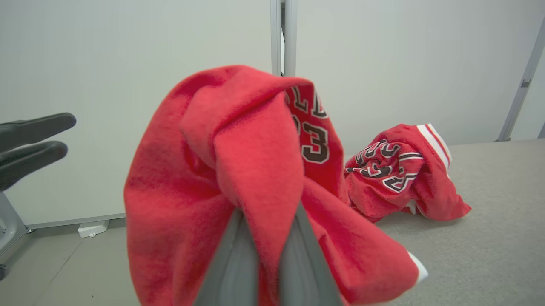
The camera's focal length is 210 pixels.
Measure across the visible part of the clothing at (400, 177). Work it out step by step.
True size ~ 13.0 cm
Endpoints: (383, 132), (414, 213)
Size in pixels = sqrt((414 - 383)**2 + (213 - 132)**2) = 87 px
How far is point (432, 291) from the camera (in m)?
0.211
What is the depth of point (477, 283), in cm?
21.1
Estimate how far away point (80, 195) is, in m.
0.715
